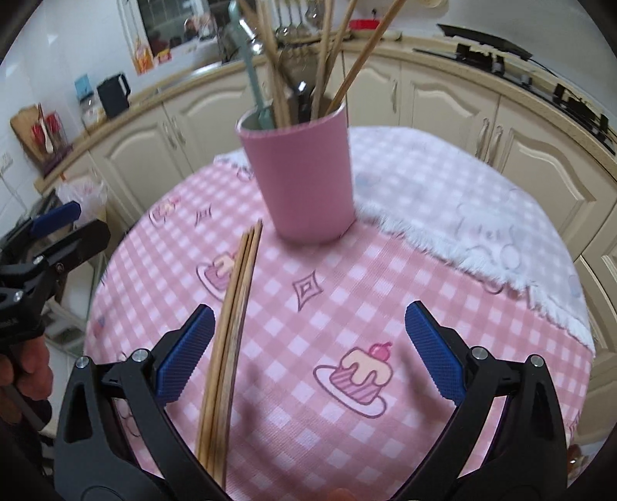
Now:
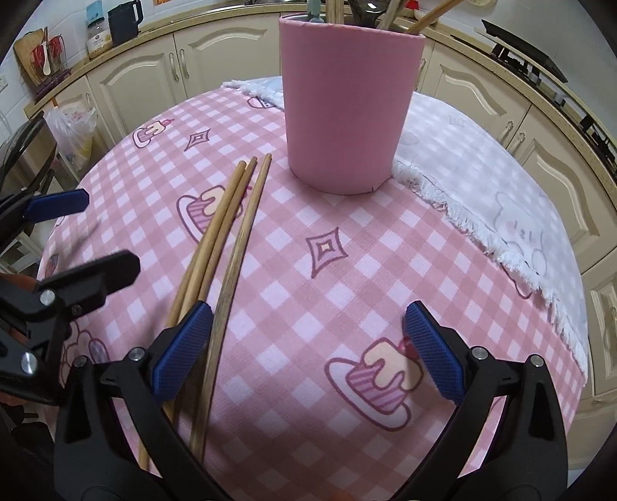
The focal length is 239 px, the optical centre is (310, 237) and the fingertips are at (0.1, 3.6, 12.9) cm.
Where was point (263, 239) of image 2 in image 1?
[262, 289]
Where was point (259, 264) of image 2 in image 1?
[261, 307]
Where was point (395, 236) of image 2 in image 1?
[361, 268]
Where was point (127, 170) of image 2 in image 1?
[151, 246]
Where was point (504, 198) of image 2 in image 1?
[466, 207]
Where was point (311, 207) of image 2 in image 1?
[293, 258]
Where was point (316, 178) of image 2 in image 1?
[295, 236]
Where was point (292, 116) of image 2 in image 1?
[267, 197]
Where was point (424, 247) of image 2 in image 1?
[386, 272]
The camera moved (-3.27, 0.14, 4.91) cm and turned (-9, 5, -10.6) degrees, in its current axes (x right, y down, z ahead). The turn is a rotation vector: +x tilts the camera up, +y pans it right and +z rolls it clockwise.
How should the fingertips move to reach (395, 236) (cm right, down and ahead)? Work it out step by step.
Same point in image 1: (361, 268)
Lens distortion: small
Corrected for the turn = (361, 268) rotated by (9, -5, 10.6) degrees = (336, 237)
Shift in x = 336 − 395 = -59 px
Pixels from centre = 336 − 310 = 26 px
Depth = (focal length × move right − pixels from centre × move ahead) / shift = (239 × (-3.27) − 26 × 4.91) / (-59) = (-781.53 − 127.66) / (-59) = -909.19 / (-59) = 15.4 cm
Right of the camera ≈ 5.7 cm
Down from the camera ≈ 0.0 cm
Offset = (right, down, depth) − fingertips = (5.7, 0.0, 15.4) − (0.1, 3.6, 12.9) = (5.6, -3.6, 2.5) cm
Between the fingers? no
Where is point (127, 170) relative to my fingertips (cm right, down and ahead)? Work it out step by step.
Same point in image 1: (151, 246)
Lens distortion: too large to triangulate
Depth by eye ≈ 17.1 cm
Right of the camera ≈ -17.4 cm
Down from the camera ≈ -6.4 cm
Offset = (right, down, depth) − fingertips = (-17.4, -6.4, 17.1) − (0.1, 3.6, 12.9) = (-17.5, -10.0, 4.2) cm
Between the fingers? no
